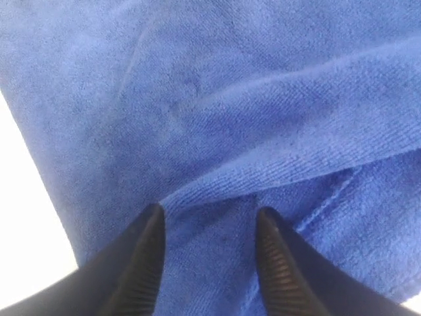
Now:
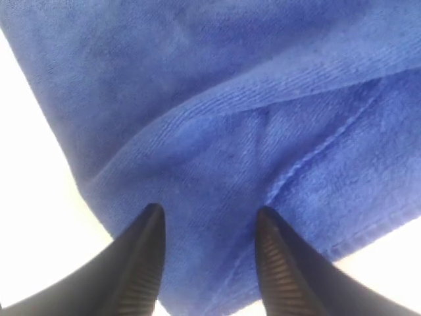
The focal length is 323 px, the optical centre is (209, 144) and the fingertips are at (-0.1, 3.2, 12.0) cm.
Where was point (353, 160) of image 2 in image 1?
[339, 242]
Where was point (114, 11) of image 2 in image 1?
[115, 106]
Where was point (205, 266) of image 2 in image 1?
out of view
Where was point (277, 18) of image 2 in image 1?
[257, 113]
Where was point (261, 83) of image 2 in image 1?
[244, 174]
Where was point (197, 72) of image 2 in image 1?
[190, 159]
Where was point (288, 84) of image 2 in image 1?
[269, 175]
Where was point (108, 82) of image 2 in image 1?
[110, 169]
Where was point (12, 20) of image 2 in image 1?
[26, 114]
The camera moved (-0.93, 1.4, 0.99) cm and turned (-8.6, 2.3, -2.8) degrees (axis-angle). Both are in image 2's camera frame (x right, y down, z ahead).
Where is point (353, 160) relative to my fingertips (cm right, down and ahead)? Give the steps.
Match in image 1: (339, 242)
Lens distortion: small
Corrected for the turn = (339, 242) rotated by (8.6, -2.3, 2.8) degrees = (317, 196)
Disparity in x = 317 - 353 = -36 px
Pixels from centre = 317 - 209 = 108 px
Depth = (focal length * move right - pixels from centre * move ahead) / disparity = (323 * (-0.93) - 108 * 0.99) / (-36) = (-300.39 - 106.92) / (-36) = -407.31 / (-36) = 11.3 cm
Right of the camera = (x - centre x) * depth / focal length = (353 - 209) * 11.3 / 323 = 5.0 cm
Down from the camera = (y - centre y) * depth / focal length = (160 - 144) * 11.3 / 323 = 0.6 cm
Offset = (right, down, depth) - fingertips = (5.0, 0.6, 11.3) - (-0.1, 3.2, 12.0) = (5.1, -2.6, -0.7) cm
Is that point where the fingertips would close? no
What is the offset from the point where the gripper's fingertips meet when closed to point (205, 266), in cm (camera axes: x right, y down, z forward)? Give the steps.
Match in image 1: out of view, so can't triangulate
Depth: about 13.5 cm
Right of the camera = (x - centre x) * depth / focal length = (205 - 209) * 13.5 / 323 = -0.2 cm
Down from the camera = (y - centre y) * depth / focal length = (266 - 144) * 13.5 / 323 = 5.1 cm
Offset = (right, down, depth) - fingertips = (-0.2, 5.1, 13.5) - (-0.1, 3.2, 12.0) = (-0.1, 1.9, 1.5) cm
Is that point where the fingertips would close? no
